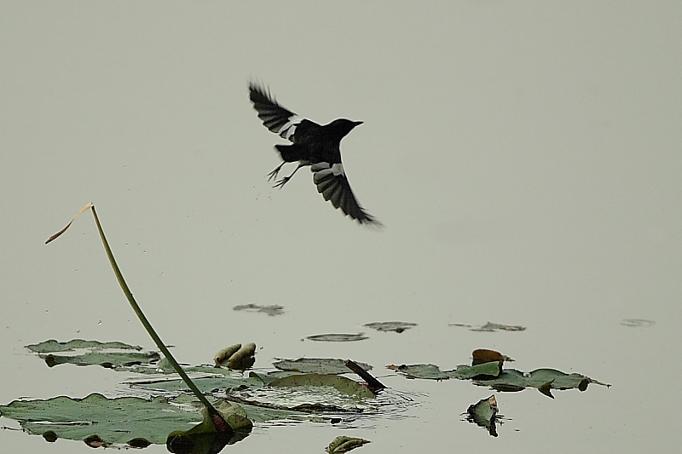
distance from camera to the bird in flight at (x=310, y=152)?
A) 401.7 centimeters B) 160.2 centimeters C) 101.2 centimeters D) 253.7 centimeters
B)

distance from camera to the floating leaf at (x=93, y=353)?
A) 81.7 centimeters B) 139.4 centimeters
B)

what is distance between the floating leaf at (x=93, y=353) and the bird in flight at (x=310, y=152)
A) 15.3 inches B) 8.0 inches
A)

